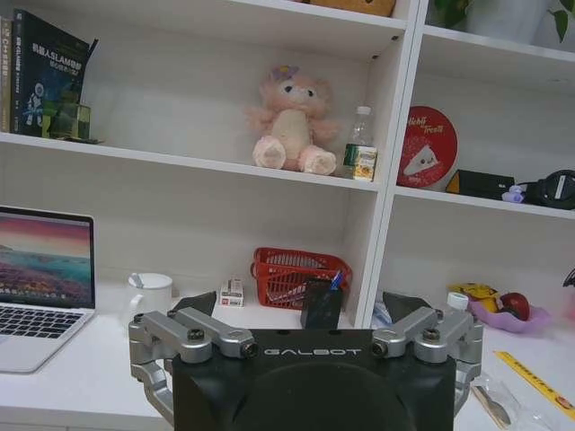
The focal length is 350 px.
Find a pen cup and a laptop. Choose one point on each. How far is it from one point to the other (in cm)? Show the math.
Pen cup: at (321, 304), depth ~ 75.8 cm
Laptop: at (40, 287), depth ~ 69.6 cm
Offset across the image ~ 56.8 cm
Depth offset = 75.8 - 69.6 = 6.2 cm
Straight-line distance = sqrt(offset across the image**2 + depth offset**2) = sqrt(56.8**2 + 6.2**2) = 57.1 cm
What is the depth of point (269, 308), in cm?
88.1
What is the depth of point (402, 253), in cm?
106.8
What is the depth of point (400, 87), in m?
0.755
